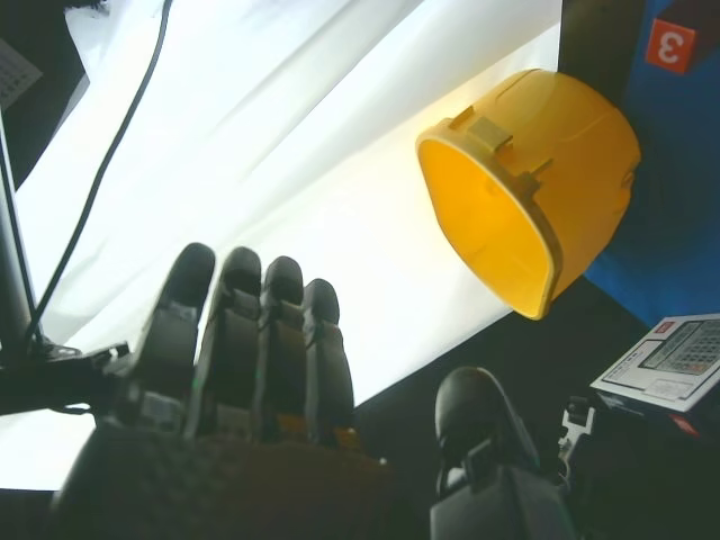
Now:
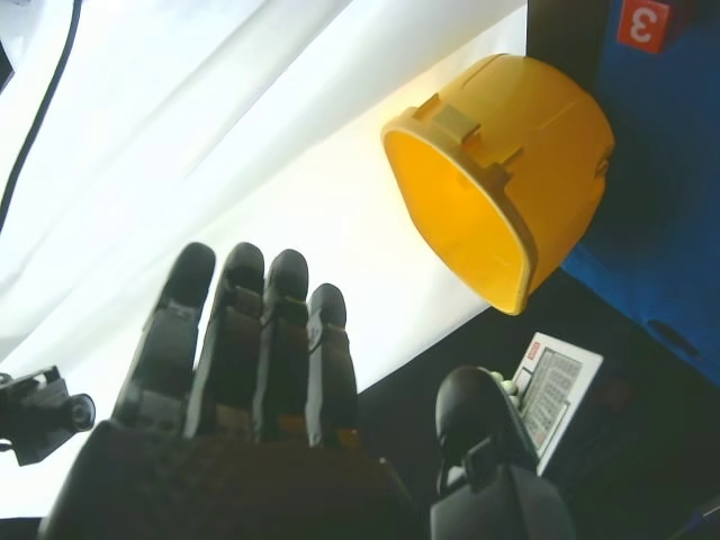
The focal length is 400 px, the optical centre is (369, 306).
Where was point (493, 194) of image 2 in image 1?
[522, 200]
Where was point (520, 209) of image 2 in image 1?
[548, 216]
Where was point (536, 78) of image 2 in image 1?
[566, 92]
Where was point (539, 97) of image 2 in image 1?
[569, 111]
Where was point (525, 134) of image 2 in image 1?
[555, 146]
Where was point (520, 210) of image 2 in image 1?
[548, 217]
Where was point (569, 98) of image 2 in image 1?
[598, 113]
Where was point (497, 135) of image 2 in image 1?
[529, 146]
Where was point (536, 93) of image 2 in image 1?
[566, 108]
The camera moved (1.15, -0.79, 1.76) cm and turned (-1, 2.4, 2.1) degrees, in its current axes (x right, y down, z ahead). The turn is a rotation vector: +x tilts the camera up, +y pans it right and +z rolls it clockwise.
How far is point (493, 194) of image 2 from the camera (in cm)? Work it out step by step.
In image 1: (522, 200)
Lens distortion: small
With the camera's turn undone = (522, 200) rotated by (1, -2.4, -2.1) degrees = (500, 189)
Parallax in x = 500 - 493 = 7 px, too small to triangulate
Depth by eye ≈ 23.2 cm
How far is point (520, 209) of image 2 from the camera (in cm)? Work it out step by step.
In image 1: (548, 216)
Lens distortion: small
With the camera's turn undone = (548, 216) rotated by (1, -2.4, -2.1) degrees = (525, 204)
Parallax in x = 525 - 520 = 5 px, too small to triangulate
Depth by eye ≈ 23.8 cm
